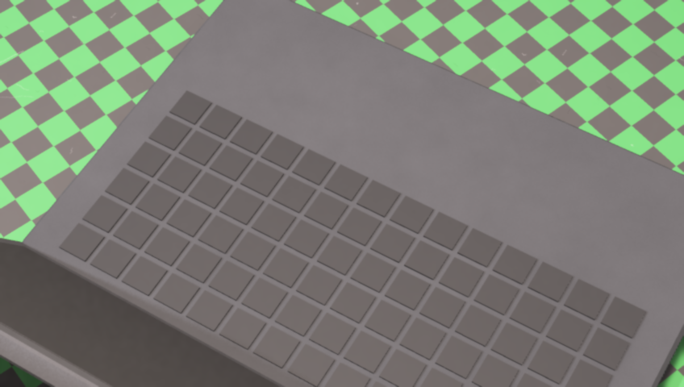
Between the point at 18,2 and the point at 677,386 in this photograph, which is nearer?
the point at 677,386

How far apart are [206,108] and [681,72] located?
25.6 centimetres

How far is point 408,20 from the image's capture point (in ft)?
2.443

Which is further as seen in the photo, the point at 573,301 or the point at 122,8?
the point at 122,8

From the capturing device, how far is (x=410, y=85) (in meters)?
0.705

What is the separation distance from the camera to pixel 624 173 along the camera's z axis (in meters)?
0.671

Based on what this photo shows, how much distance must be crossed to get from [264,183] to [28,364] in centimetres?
24.5

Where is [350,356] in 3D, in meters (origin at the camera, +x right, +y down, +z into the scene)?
(0.004, 0.076, 0.619)

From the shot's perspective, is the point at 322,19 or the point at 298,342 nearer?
the point at 298,342

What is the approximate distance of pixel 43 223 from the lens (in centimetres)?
66.5

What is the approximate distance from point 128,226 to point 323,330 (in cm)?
11.4

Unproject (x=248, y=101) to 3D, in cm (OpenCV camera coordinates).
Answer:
(-5.0, -4.9, 70.2)

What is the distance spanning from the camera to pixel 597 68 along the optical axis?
0.722 meters

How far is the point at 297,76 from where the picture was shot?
0.711 metres

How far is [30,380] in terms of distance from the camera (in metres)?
0.632

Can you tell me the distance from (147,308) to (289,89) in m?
0.145

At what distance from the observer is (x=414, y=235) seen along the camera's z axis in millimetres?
655
